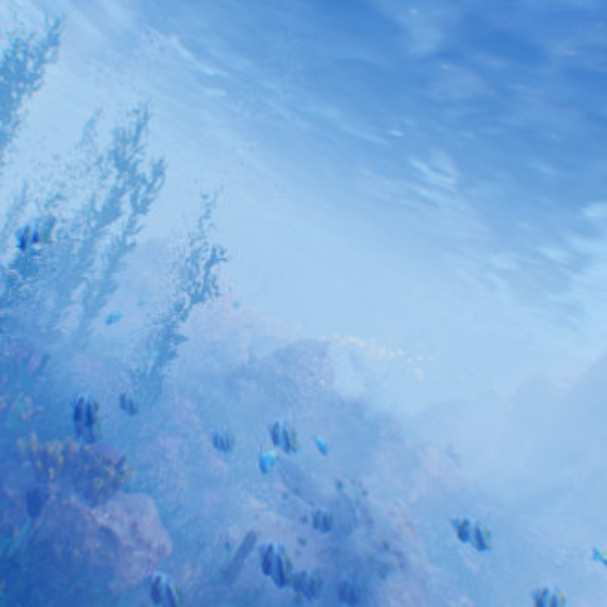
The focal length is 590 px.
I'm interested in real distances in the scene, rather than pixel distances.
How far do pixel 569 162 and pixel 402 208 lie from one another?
15148 mm

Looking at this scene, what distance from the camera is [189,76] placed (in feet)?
88.3

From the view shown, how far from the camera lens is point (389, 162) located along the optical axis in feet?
85.0

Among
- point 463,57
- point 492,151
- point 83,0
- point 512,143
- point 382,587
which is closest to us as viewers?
point 382,587

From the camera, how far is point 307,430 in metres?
21.7

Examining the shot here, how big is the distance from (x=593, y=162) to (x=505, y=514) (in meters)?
12.7

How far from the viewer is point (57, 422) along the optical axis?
11.9 m

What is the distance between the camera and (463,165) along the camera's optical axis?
22.3 meters

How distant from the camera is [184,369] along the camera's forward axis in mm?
22696

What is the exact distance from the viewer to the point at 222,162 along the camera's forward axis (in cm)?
4620

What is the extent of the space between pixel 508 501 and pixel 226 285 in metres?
16.2

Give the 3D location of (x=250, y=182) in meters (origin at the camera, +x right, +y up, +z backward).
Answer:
(-4.82, 10.35, -49.55)

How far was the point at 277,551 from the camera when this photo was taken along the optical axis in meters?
7.92

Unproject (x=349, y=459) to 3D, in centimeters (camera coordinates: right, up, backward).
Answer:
(144, -549, -2143)

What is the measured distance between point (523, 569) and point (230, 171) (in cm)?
3723

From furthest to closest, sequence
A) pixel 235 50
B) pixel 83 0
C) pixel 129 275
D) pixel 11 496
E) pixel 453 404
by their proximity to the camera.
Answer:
1. pixel 453 404
2. pixel 129 275
3. pixel 83 0
4. pixel 235 50
5. pixel 11 496

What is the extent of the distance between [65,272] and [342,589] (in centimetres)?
1266

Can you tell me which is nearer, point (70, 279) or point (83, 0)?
point (70, 279)

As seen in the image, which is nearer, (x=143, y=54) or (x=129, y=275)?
(x=143, y=54)

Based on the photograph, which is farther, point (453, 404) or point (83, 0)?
point (453, 404)

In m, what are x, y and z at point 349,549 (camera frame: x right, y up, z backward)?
(0.84, -5.07, -12.56)

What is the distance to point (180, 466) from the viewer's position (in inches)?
647

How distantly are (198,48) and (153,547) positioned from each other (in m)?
19.2
